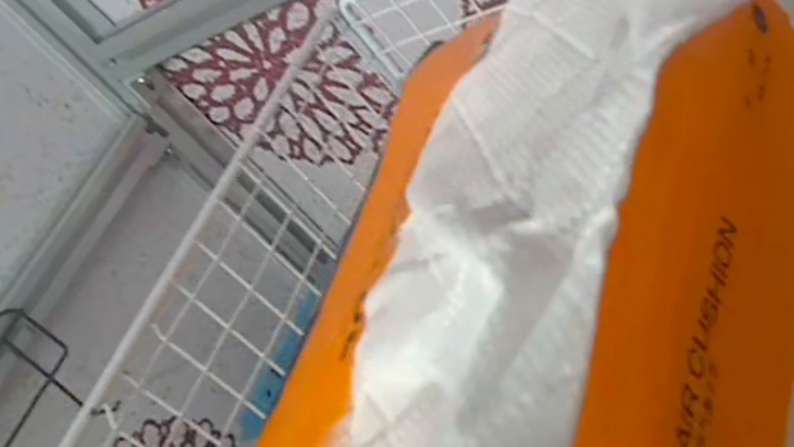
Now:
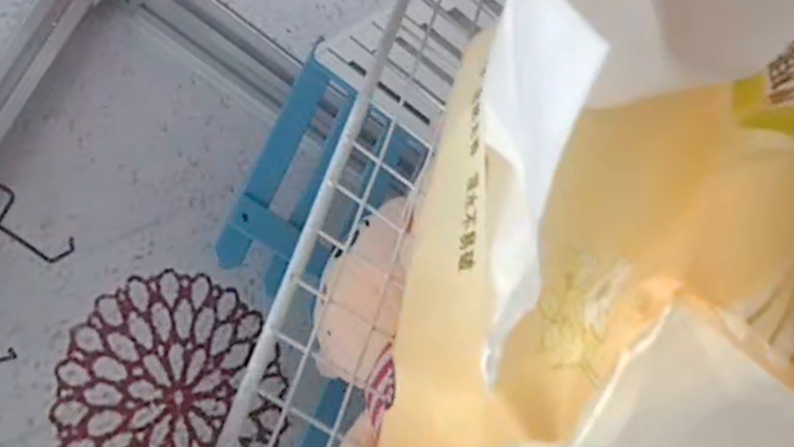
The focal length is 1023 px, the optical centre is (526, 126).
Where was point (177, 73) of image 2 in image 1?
[220, 230]
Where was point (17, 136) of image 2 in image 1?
[73, 287]
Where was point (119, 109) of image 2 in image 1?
[158, 261]
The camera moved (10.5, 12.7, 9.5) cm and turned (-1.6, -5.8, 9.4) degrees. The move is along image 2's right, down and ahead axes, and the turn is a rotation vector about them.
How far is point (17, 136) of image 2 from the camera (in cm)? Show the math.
Same point in image 1: (73, 287)
Lens distortion: small, but non-square pixels can throw off triangulation
Depth by eye ≈ 67.5 cm
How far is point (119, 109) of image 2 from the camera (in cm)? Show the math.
Same point in image 1: (158, 261)
Lens distortion: small, but non-square pixels can throw off triangulation
Depth by eye ≈ 73.8 cm
